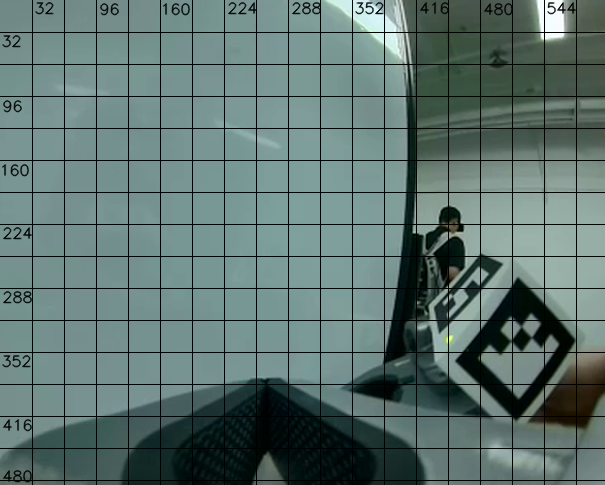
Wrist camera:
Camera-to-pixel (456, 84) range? 237.3 cm.
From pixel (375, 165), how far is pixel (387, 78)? 13.5 cm.
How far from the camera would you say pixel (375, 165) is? 27.3 cm.
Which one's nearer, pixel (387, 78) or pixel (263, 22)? Pixel (263, 22).
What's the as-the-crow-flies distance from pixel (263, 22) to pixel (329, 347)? 30.9 cm.
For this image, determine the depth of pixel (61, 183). 9.0 cm.
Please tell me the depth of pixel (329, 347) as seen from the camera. 23.8 cm.
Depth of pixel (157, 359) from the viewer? 12.8 cm.
